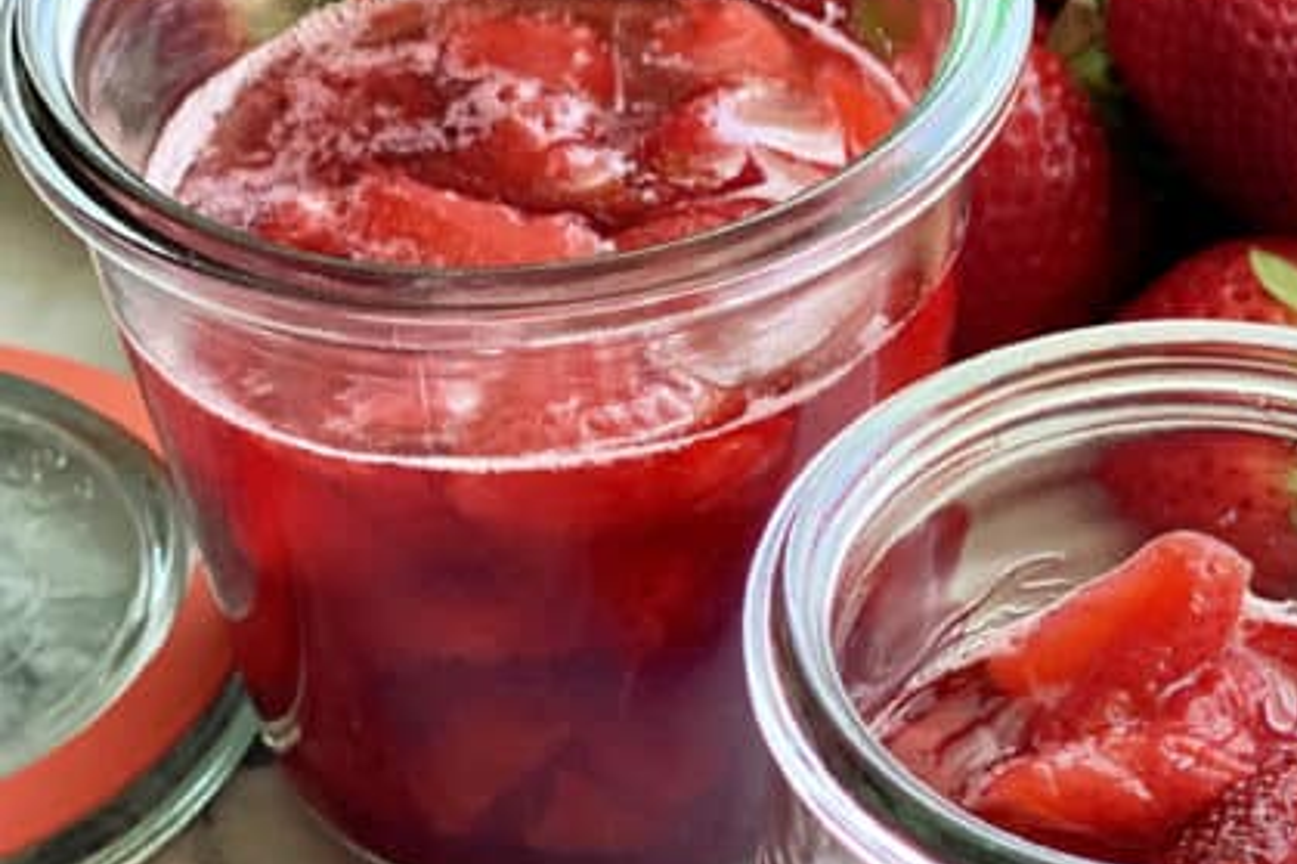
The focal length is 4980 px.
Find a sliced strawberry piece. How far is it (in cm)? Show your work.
Pixel: (422, 227)
Edge pixels: (264, 215), (602, 243)
Span in the image = √((602 − 264)² + (243 − 215)²) = 339 px
Physical span ≈ 3.0 cm
Distance = focal length × physical span ÷ span in the image = 4980 × 3.0 ÷ 339 = 44.1 cm
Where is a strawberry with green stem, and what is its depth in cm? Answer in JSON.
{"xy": [1270, 7], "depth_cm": 47.3}
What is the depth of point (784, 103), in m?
0.466
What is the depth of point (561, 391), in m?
0.421
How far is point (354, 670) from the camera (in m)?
0.440
